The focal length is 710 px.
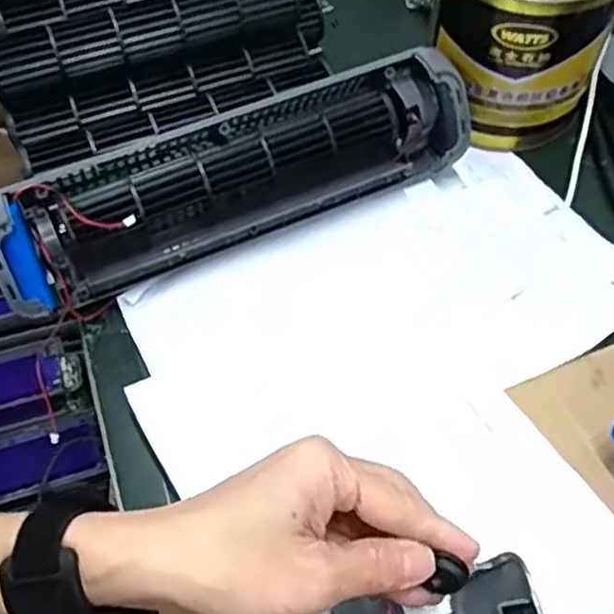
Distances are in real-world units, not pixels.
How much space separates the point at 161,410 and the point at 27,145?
0.219 meters

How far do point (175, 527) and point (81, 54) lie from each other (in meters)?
0.337

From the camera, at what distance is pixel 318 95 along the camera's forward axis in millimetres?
448

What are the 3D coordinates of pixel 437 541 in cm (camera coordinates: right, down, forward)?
(5.4, 9.7, 30.3)

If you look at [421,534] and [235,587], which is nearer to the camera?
[235,587]

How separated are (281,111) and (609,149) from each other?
235 mm

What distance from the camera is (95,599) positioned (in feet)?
0.895

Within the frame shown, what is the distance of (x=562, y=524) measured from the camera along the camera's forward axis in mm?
388

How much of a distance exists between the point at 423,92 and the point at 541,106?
82 millimetres

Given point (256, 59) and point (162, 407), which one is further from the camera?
point (256, 59)

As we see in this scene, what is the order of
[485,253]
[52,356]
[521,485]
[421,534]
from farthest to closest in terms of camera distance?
1. [52,356]
2. [485,253]
3. [521,485]
4. [421,534]

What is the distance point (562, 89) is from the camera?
18.68 inches

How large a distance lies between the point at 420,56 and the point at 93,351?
0.918ft

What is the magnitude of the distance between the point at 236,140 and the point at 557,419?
249mm

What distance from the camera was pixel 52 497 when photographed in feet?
0.945

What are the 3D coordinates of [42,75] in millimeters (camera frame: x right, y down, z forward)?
(-181, -159, 464)

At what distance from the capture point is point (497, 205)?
48.5 centimetres

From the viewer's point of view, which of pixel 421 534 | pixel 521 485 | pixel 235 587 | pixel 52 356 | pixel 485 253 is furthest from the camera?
pixel 52 356

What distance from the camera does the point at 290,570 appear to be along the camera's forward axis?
26.6 centimetres

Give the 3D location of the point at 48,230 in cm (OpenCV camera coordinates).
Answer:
(-15.6, -4.6, 41.3)

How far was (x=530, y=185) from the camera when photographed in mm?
493

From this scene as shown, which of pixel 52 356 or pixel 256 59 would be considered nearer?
pixel 256 59

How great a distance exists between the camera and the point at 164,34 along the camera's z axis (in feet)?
1.571
